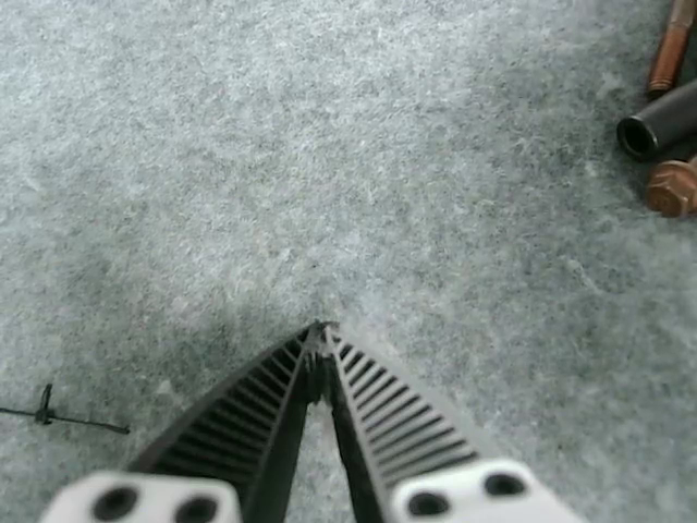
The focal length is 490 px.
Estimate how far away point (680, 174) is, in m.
0.158
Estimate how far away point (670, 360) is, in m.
0.151
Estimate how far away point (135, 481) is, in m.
0.072
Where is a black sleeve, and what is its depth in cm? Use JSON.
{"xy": [663, 125], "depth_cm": 16.4}
